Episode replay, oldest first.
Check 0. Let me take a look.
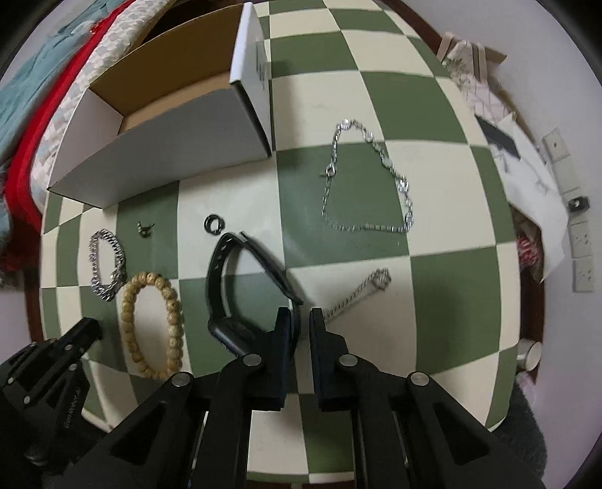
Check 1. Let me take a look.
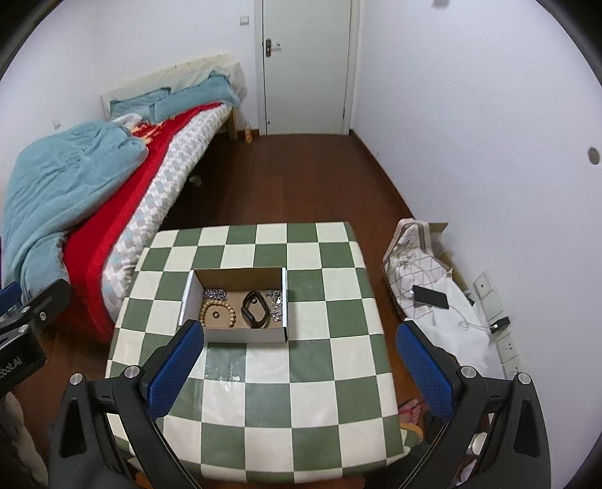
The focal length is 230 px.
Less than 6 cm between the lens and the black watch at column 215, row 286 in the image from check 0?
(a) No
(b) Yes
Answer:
(a)
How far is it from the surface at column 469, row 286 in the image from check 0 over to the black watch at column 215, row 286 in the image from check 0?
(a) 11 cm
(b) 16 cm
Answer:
(b)
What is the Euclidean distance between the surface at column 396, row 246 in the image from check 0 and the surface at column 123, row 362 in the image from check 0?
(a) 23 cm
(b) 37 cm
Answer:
(a)
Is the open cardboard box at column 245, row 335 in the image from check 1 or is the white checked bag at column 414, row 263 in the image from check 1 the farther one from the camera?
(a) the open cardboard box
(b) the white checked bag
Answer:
(b)
